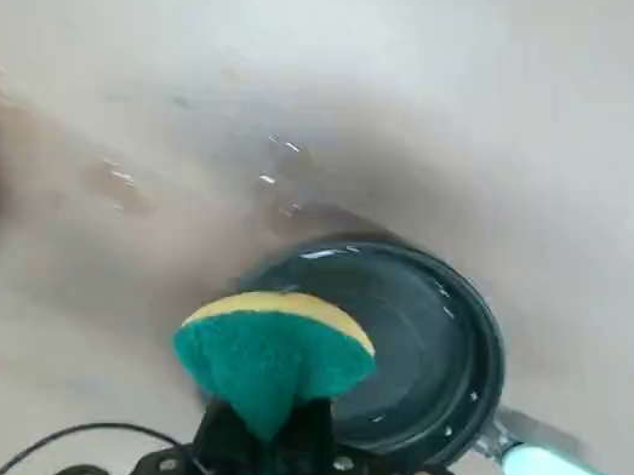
How far from the camera would you say the spot at pixel (x=437, y=124) is (millimetres)?
Answer: 234 millimeters
What's the front-to-back distance from the sponge at (x=273, y=359) to the pan at (x=444, y=320), relative to the camera (millimetres)?
Answer: 135 millimeters
Distance between the sponge at (x=273, y=359) and the pan at (x=444, y=320) please
I need it in millimetres.
Answer: 159 millimeters
Measure the straight-line distance from the spot at pixel (x=604, y=59) to the spot at pixel (x=363, y=308). I need it in millimetres.
Answer: 166 millimeters
